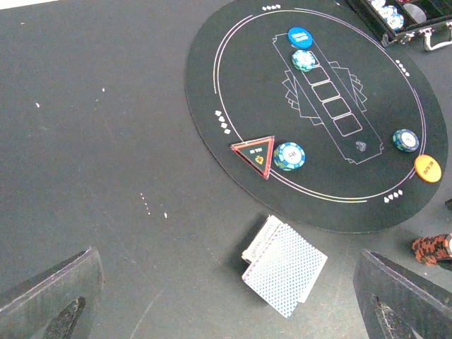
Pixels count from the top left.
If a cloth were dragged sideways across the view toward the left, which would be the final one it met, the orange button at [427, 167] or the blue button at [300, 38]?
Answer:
The blue button.
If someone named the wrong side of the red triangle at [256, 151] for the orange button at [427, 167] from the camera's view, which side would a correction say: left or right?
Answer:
Right.
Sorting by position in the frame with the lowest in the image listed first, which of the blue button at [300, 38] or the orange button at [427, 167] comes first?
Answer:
The orange button.
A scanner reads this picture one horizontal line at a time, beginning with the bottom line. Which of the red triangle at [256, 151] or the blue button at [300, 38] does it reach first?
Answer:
The red triangle.
